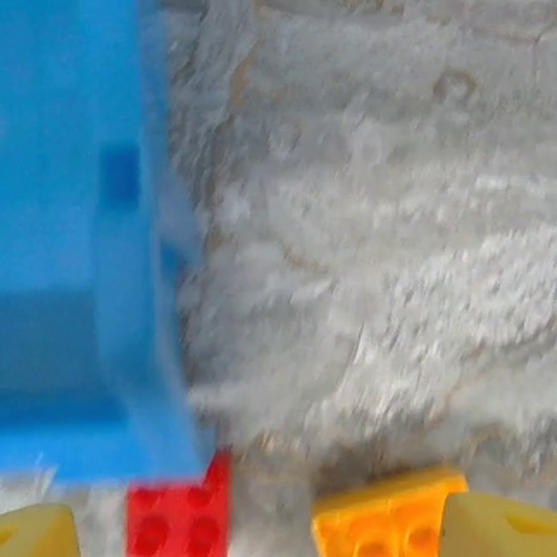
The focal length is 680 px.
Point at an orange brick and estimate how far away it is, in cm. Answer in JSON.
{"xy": [390, 537], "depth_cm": 20.3}
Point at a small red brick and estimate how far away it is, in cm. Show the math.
Position in the image: (178, 521)
Endpoints: (125, 508), (230, 508)
Apparent size = 230 - 125 = 105 px
True size ~ 3.3 cm
Distance = focal length * true size / apparent size = 680 * 3.3 / 105 = 21.4 cm
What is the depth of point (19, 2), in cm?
23.7
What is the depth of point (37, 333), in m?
0.231
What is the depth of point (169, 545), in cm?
20.7
